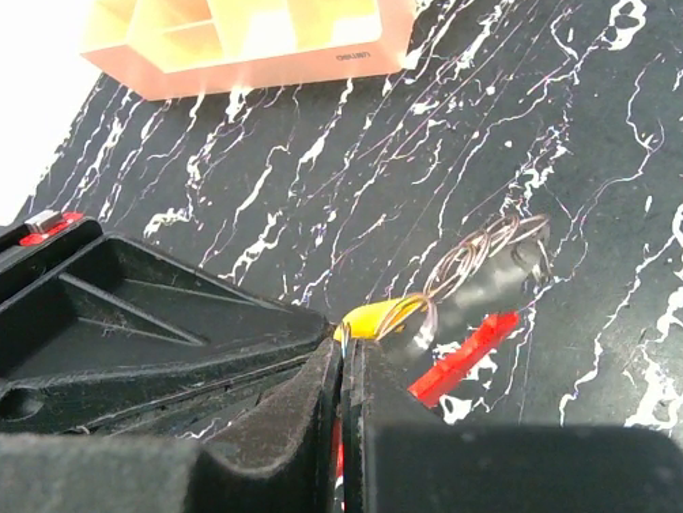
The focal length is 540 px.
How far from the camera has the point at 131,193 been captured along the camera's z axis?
0.587 m

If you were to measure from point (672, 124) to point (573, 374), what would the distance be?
166 mm

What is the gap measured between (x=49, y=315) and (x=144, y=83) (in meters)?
0.483

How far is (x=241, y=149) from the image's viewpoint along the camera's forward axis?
1.697ft

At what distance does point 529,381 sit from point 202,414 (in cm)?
22.7

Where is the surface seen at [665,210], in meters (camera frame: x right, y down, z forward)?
(0.192, -0.028, 0.305)

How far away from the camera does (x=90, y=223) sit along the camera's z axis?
6.96 inches

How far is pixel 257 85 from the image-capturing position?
0.526 metres

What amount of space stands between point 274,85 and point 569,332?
353 millimetres

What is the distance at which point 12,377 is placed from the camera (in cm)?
14.6

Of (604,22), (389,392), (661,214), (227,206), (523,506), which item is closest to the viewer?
(523,506)

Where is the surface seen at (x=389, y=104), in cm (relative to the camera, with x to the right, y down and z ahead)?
(4.0, -12.3, 44.0)

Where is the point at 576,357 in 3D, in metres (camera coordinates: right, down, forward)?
(0.140, 0.060, 0.306)

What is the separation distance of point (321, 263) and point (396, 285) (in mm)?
70

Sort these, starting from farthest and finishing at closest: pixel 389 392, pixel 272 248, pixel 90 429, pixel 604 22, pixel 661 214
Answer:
pixel 272 248
pixel 604 22
pixel 661 214
pixel 90 429
pixel 389 392

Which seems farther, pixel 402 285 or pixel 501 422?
pixel 402 285

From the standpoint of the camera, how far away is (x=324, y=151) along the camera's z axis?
1.513ft

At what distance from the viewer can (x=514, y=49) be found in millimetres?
394

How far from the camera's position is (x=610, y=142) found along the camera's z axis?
1.101 ft

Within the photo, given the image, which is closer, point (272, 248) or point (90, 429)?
point (90, 429)

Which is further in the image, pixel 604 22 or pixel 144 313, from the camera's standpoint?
pixel 604 22

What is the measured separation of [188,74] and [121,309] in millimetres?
435

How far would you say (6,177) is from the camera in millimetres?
700
